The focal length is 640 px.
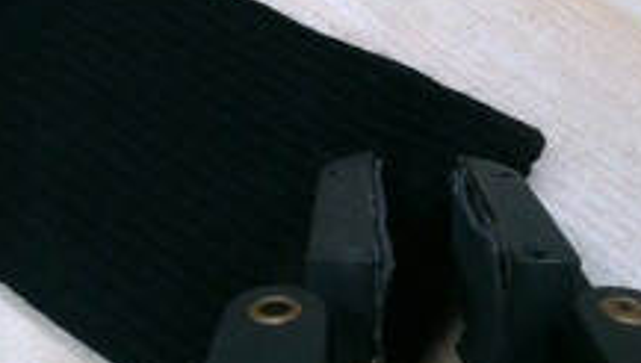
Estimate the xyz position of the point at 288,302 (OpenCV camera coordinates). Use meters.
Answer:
(-0.003, 0.013, 0.070)

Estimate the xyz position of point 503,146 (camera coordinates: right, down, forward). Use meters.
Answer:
(0.030, -0.006, 0.104)

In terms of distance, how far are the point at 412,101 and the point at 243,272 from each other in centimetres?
4.0

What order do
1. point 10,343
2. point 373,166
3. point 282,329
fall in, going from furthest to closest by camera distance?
point 10,343
point 373,166
point 282,329

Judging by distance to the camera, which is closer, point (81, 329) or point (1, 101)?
point (81, 329)

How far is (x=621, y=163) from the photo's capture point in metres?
0.120

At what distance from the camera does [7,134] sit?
115 mm

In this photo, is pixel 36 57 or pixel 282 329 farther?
pixel 36 57

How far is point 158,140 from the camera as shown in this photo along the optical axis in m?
0.111

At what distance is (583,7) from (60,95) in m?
0.106

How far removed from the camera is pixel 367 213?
0.270 feet

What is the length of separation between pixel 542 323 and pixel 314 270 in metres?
0.026

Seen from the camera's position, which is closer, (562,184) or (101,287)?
(101,287)

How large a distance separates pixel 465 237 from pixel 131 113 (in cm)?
6.4

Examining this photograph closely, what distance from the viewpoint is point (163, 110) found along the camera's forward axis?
11.5 centimetres

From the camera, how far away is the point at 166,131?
112mm

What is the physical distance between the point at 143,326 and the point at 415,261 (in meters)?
0.041

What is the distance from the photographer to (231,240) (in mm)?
100

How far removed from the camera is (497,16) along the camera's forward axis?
5.26 inches

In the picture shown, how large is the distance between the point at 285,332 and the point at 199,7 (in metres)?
0.082

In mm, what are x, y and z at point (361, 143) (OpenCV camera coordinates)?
(7, -6, 106)

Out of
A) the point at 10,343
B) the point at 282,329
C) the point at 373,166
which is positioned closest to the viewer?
the point at 282,329

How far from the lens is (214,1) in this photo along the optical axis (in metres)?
0.128
